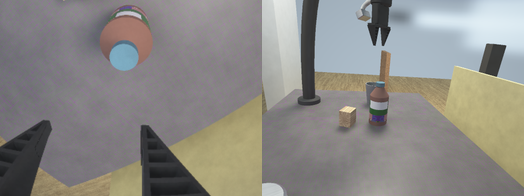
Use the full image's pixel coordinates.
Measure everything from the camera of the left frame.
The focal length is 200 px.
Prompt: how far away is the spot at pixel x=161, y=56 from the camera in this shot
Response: 364 millimetres

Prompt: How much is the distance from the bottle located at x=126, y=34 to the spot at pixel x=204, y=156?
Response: 569 millimetres

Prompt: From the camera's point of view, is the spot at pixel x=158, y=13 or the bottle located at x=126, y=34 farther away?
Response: the spot at pixel x=158, y=13

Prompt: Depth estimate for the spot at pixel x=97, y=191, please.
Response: 2006 millimetres

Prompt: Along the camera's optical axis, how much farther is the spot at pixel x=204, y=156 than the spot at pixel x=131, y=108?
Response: 213 millimetres

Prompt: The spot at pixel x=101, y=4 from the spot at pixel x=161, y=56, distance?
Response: 144 millimetres

